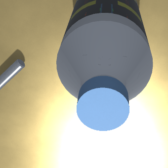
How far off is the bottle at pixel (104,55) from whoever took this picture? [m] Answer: approx. 0.180 m
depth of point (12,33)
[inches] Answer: approx. 13.0 in
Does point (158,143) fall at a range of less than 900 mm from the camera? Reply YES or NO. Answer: YES
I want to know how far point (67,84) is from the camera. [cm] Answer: approx. 20.4 cm
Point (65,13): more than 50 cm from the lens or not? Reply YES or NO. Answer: NO
